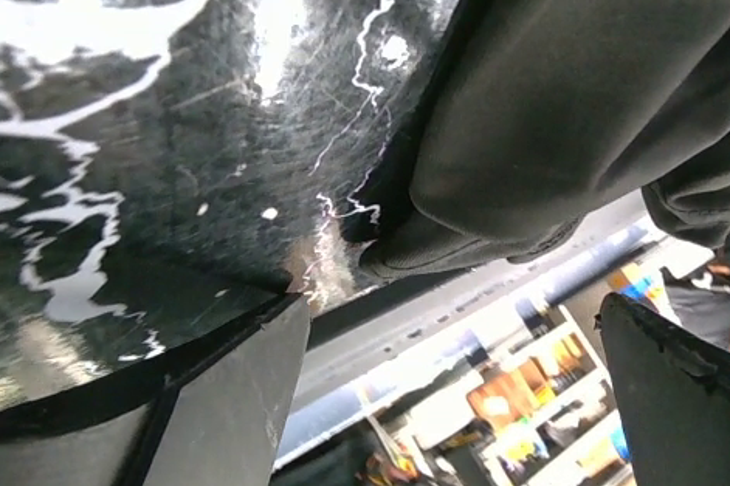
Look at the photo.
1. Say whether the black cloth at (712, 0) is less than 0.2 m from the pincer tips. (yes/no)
Yes
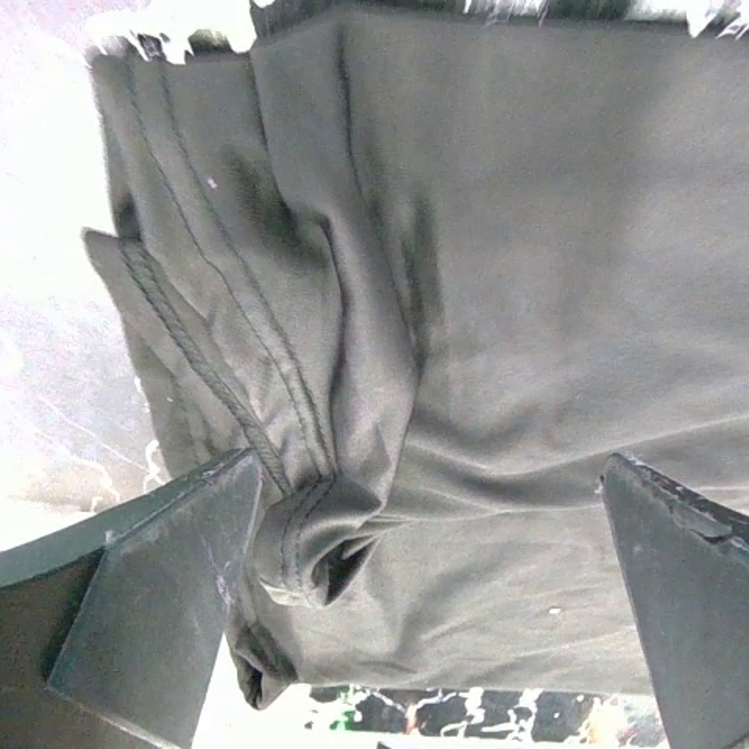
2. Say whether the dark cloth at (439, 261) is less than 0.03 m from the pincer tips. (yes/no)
No
